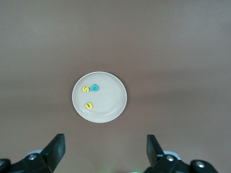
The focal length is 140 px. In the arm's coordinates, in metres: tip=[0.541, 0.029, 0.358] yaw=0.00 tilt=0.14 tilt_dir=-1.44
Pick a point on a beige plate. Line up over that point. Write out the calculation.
Beige plate: at (110, 97)
Going straight down, the gripper lands at: (110, 79)
Gap right in the image ≈ -0.002 m
Gap up in the image ≈ -0.072 m
Image right, in the arm's axes = (cos(yaw), sin(yaw)) = (cos(0.00), sin(0.00)) = (1.000, 0.000)
Image up, in the arm's axes = (-sin(yaw), cos(yaw)) = (0.000, 1.000)
Move = gap right × image right + gap up × image up = -0.002 × (1.000, 0.000) + (-0.072) × (0.000, 1.000) = (-0.002, -0.072) m
Target = tip + move = (0.541, 0.029) + (-0.002, -0.072) = (0.539, -0.043) m
Length of the move = √((-0.002)² + (-0.072)²) = 0.072 m
Lined up before moving (within 0.02 m)? 0.072 ≥ 0.02, so no
